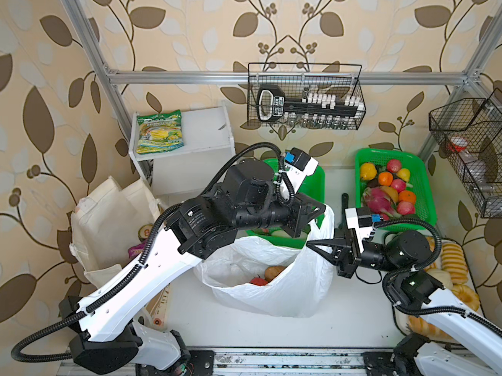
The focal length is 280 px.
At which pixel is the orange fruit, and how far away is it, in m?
(385, 178), 1.106 m
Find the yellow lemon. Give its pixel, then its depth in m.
(368, 171), 1.096 m
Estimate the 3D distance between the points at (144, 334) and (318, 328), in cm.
49.3
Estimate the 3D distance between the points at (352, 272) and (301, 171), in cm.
24.2
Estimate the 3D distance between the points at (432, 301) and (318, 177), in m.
0.623
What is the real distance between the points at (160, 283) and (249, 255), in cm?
32.9
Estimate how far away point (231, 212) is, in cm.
41.9
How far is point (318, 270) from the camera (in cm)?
64.6
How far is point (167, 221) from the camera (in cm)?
41.8
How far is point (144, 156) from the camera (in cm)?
79.0
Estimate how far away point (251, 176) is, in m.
0.397
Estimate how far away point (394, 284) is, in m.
0.559
